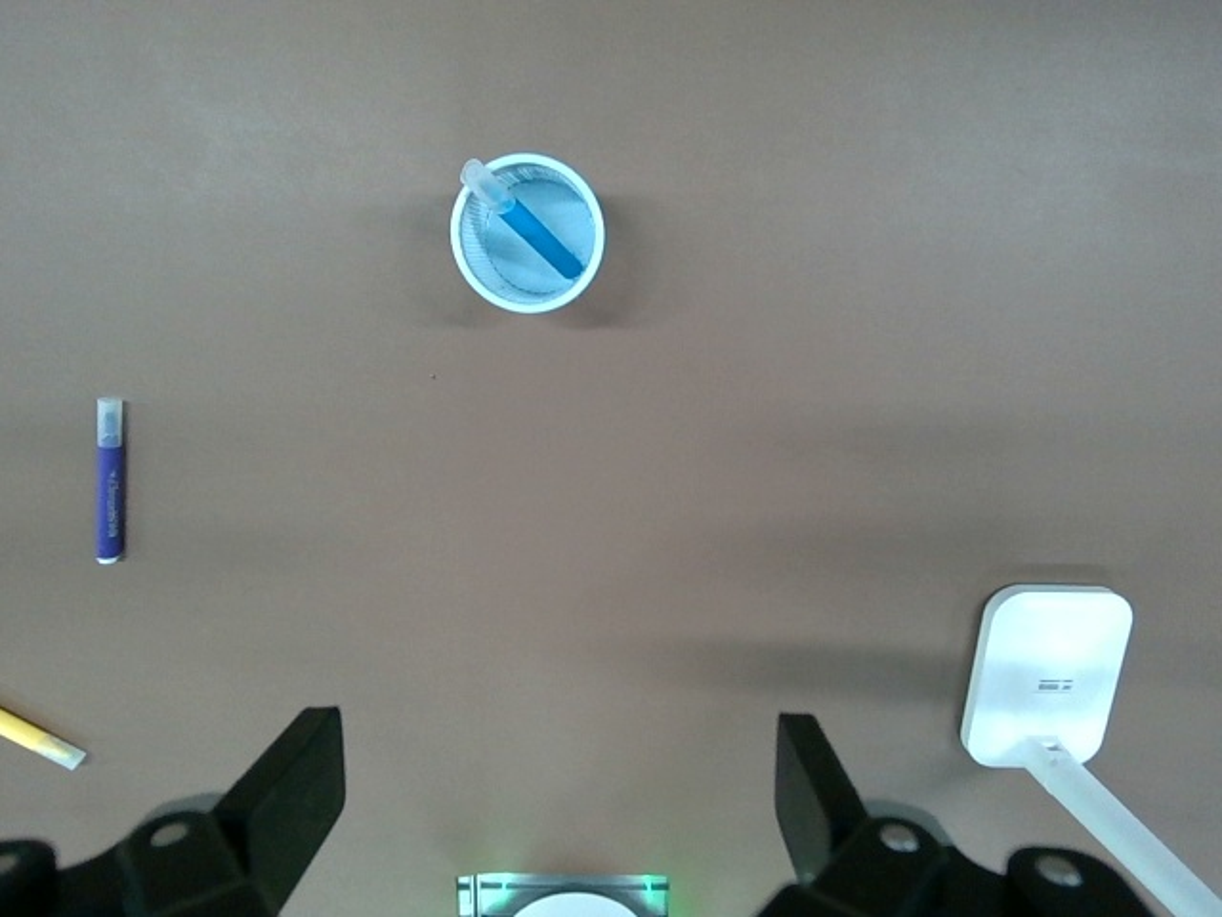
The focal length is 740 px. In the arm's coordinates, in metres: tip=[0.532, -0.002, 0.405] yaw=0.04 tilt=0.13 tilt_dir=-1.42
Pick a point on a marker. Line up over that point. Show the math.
Marker: pixel (531, 230)
Spot straight below the gripper: (587, 409)
Gap right in the picture ≈ -0.032 m
Gap up in the picture ≈ 0.126 m
Picture right, in the arm's axes = (cos(yaw), sin(yaw)) = (cos(0.04), sin(0.04)) = (0.999, 0.040)
Picture up, in the arm's axes = (-sin(yaw), cos(yaw)) = (-0.040, 0.999)
Move = gap right × picture right + gap up × picture up = -0.032 × (0.999, 0.040) + 0.126 × (-0.040, 0.999) = (-0.037, 0.125) m
New position = tip + move = (0.532, -0.002) + (-0.037, 0.125) = (0.495, 0.123) m
Distance to move = √((-0.037)² + 0.125²) = 0.130 m
Lined up already (within 0.02 m)? 0.130 ≥ 0.02, so no
